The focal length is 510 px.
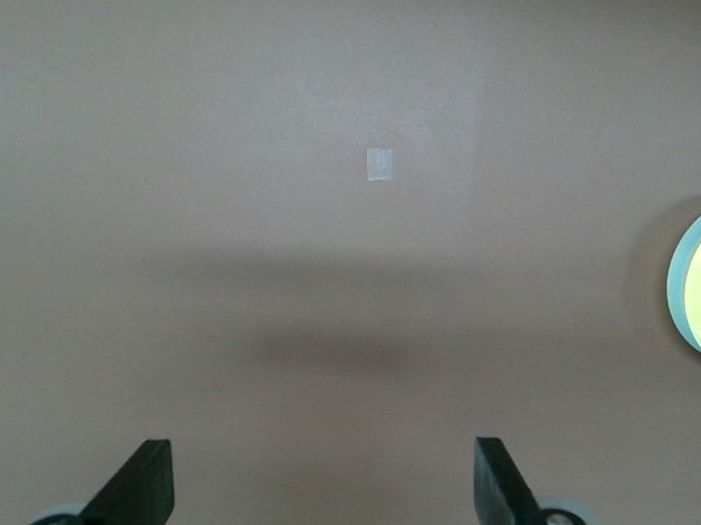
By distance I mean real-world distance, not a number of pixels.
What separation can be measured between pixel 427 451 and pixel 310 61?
1.356ft

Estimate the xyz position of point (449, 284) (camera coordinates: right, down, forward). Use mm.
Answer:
(99, 22, 514)

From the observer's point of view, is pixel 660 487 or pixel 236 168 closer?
pixel 236 168

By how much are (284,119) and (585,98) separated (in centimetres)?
29.0

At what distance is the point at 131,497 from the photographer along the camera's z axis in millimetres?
124

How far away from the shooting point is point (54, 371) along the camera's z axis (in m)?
0.527

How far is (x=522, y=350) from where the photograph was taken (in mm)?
526

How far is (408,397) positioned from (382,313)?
0.312ft

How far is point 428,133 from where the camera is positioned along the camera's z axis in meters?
0.490

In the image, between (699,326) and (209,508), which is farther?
(209,508)

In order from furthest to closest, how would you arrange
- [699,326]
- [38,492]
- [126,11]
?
[38,492] → [699,326] → [126,11]

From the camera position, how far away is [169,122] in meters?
0.488

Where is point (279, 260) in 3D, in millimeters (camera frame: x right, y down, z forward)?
(-71, -2, 509)

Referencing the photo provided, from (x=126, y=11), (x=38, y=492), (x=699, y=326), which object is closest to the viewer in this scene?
(x=126, y=11)

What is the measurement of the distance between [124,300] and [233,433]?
17.7 cm

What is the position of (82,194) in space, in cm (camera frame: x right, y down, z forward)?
(-26.2, -6.7, 49.8)

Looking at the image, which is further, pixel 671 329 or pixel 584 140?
pixel 671 329

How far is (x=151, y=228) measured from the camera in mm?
504

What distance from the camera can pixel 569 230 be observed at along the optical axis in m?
0.506

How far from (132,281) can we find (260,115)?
0.685 ft

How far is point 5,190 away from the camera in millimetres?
497

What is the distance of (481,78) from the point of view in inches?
18.99

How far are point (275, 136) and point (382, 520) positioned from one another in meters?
0.420
